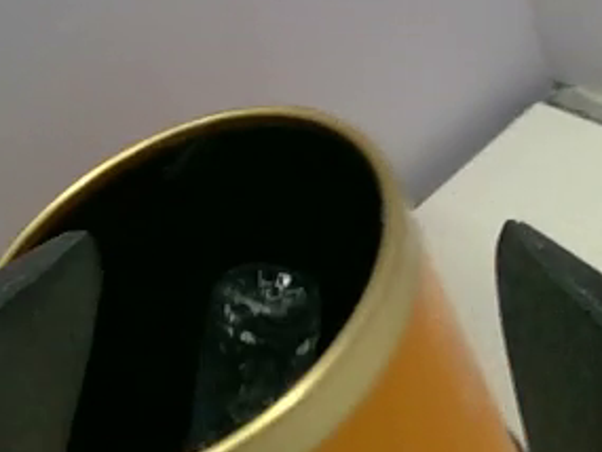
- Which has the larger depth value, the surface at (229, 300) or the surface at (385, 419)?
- The surface at (229, 300) is more distant.
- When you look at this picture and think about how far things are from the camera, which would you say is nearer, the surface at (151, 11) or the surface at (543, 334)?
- The surface at (543, 334) is the nearer one.
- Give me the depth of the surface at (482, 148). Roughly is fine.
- Looks like 74 centimeters.
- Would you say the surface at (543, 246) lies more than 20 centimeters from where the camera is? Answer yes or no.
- no
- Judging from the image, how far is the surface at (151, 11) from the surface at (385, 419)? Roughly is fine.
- Estimated: 33 centimeters.
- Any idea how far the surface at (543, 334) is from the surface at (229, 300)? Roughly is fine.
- I get 33 centimeters.
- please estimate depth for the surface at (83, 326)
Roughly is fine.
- 15 centimeters from the camera.
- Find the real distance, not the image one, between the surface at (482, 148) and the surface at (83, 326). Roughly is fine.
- Best guess: 64 centimeters.
